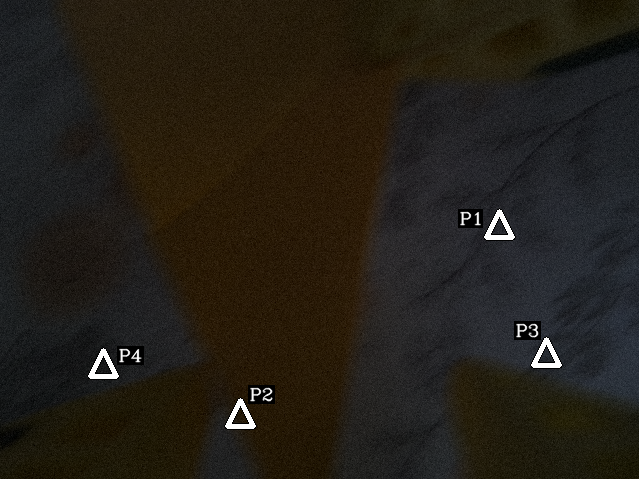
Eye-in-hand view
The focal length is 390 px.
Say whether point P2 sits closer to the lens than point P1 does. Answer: Yes
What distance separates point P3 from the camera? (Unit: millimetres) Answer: 134 mm
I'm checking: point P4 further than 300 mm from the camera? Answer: No
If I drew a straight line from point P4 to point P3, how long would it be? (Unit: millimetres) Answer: 155 mm
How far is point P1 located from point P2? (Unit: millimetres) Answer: 115 mm
